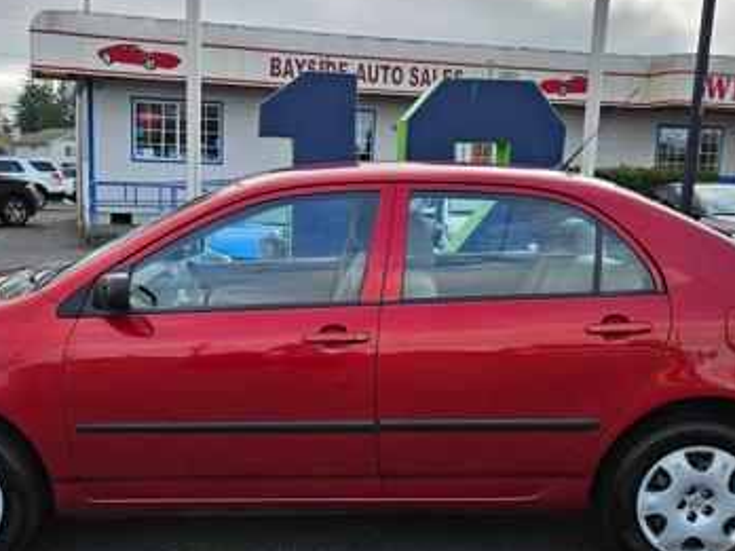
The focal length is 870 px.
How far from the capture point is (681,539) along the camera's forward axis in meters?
3.28

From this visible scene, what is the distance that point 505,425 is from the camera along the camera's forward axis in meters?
3.21

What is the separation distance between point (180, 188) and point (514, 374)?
17.1m

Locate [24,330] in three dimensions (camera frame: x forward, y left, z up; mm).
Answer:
(3122, 1246, -200)

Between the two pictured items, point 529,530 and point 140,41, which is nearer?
point 529,530

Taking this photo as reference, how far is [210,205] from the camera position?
3.33 m

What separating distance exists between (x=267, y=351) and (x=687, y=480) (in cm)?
166

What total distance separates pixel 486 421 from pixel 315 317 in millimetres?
739

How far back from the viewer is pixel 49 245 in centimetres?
1566

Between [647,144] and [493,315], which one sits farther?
[647,144]

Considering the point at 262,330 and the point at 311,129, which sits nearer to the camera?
the point at 262,330

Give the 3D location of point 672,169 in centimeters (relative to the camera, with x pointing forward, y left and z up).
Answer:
(2137, -733, 251)

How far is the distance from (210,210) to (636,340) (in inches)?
65.5

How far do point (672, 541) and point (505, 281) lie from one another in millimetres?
1181

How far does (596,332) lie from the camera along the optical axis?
3.21 meters

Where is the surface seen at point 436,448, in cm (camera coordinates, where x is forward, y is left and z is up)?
(322, -26, -65)

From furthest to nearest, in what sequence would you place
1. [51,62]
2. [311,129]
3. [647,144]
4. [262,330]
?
1. [647,144]
2. [51,62]
3. [311,129]
4. [262,330]

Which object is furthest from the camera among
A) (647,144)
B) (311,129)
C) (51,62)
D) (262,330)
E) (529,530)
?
(647,144)

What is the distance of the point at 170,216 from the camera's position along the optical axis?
3.38 metres

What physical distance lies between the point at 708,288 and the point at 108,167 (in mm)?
17275

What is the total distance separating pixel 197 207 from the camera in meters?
3.35

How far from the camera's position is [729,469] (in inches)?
129

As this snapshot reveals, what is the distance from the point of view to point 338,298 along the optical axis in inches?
127
